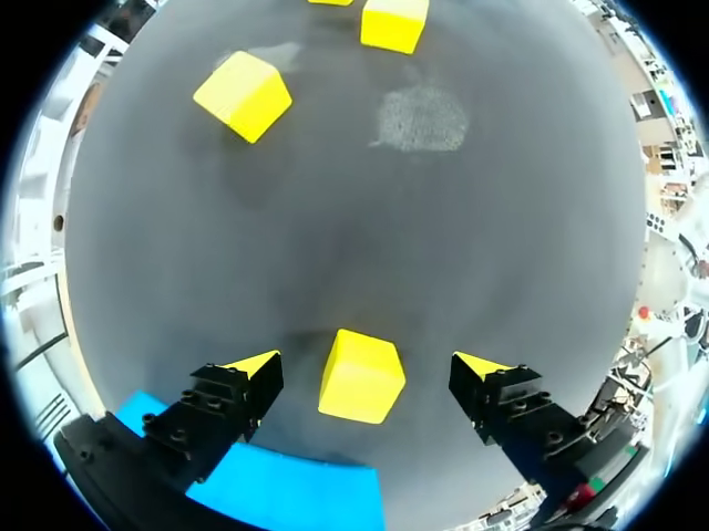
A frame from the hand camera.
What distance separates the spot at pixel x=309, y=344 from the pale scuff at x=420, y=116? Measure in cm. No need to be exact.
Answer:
13cm
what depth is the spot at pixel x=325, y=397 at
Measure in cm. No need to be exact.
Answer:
8cm
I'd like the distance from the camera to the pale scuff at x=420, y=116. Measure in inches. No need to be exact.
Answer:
4in
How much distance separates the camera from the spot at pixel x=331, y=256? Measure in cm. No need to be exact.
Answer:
10cm
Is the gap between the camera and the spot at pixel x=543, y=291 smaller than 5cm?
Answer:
no
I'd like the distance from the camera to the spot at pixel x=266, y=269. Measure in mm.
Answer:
102mm
